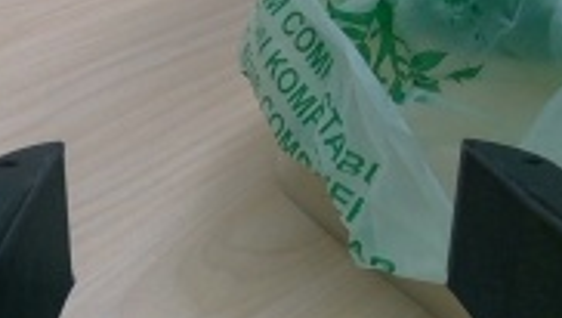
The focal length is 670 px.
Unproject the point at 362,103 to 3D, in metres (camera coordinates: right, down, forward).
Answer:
(0.018, -0.012, 0.150)

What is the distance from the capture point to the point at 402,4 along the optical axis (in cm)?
19.9

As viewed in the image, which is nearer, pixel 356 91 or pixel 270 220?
pixel 356 91

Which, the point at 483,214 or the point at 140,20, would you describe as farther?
the point at 140,20

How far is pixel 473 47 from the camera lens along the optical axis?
191 mm

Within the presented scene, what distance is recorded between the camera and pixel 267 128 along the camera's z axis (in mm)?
327

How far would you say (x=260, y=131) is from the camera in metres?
0.326

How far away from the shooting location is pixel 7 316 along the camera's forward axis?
2.94 inches

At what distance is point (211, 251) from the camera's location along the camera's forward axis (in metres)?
0.272

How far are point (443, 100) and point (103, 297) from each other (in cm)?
14.0

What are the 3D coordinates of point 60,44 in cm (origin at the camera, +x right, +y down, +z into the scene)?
(-11.2, -5.8, 32.9)

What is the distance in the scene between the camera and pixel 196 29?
365 millimetres

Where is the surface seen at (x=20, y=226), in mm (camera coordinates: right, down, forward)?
(-31, 8, 78)

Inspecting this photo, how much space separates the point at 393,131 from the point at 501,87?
6.0 centimetres

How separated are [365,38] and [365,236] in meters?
0.068

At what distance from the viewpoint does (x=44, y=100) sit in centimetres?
30.2

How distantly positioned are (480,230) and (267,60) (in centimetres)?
13.5

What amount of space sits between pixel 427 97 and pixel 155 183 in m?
0.134

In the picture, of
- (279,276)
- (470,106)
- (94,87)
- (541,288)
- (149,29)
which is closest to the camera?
(541,288)

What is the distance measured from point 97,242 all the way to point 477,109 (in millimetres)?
151

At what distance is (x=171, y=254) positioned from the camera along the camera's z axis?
10.49 inches

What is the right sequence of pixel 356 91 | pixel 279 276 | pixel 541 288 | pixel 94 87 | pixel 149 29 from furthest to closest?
pixel 149 29 > pixel 94 87 > pixel 279 276 > pixel 356 91 > pixel 541 288

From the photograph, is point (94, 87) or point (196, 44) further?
point (196, 44)
